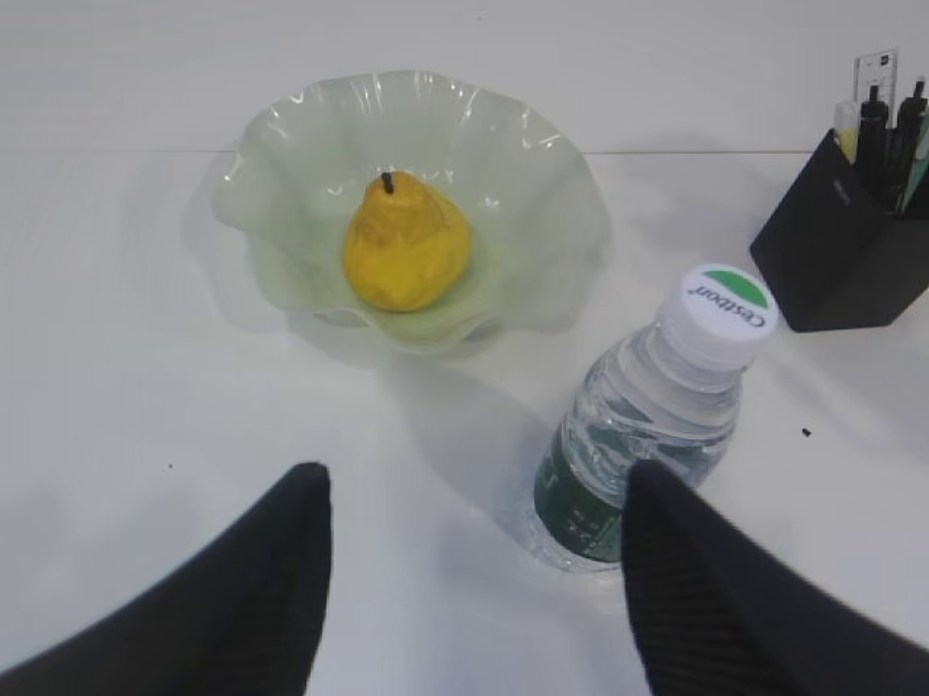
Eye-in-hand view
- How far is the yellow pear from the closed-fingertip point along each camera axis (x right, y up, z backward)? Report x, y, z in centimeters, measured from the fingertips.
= -3.2, 7.7, -24.9
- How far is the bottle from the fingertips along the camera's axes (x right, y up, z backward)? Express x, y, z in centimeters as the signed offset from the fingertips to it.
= 6.3, 1.0, -12.1
